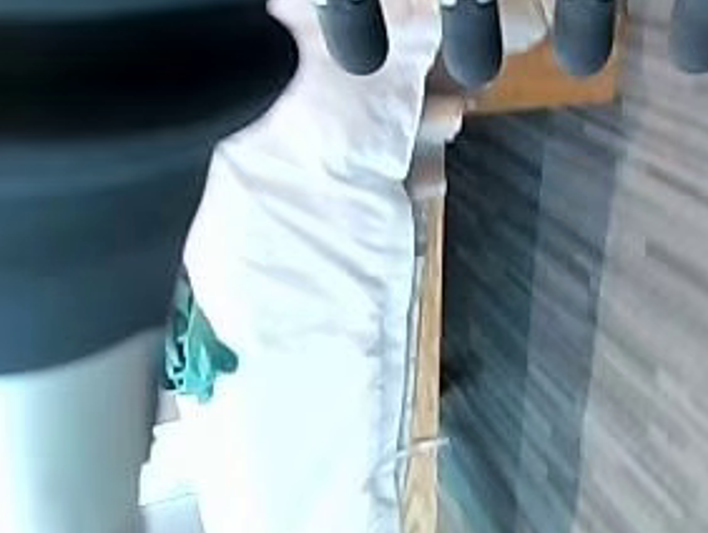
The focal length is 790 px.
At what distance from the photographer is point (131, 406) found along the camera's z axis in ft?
0.348

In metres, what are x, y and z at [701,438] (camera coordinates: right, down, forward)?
(0.380, 0.190, 0.847)

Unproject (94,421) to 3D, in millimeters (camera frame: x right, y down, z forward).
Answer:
(-30, 18, 102)

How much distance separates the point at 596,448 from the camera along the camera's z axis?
1.061m

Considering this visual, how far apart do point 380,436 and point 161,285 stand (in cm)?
84.4

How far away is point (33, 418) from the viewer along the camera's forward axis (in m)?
0.097

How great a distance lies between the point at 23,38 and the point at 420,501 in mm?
1029

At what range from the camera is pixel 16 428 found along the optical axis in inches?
3.86

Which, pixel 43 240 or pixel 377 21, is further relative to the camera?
pixel 377 21

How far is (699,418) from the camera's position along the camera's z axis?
2.758 feet

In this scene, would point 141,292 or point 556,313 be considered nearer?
point 141,292

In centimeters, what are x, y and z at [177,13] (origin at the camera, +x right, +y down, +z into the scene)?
(-1.5, -2.1, 6.7)

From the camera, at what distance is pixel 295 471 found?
90.2cm

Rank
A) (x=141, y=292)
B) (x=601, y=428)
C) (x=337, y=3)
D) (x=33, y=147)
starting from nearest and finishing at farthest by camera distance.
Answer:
(x=33, y=147), (x=141, y=292), (x=337, y=3), (x=601, y=428)

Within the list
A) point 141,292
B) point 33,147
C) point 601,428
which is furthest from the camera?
point 601,428

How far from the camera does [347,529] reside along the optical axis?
960mm

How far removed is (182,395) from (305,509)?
0.195 m

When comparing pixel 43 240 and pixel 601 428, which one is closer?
pixel 43 240

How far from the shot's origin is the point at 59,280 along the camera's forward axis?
8.1 centimetres

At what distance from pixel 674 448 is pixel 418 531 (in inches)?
13.86

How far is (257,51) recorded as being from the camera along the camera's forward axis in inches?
2.97

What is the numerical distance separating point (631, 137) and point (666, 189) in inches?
3.12
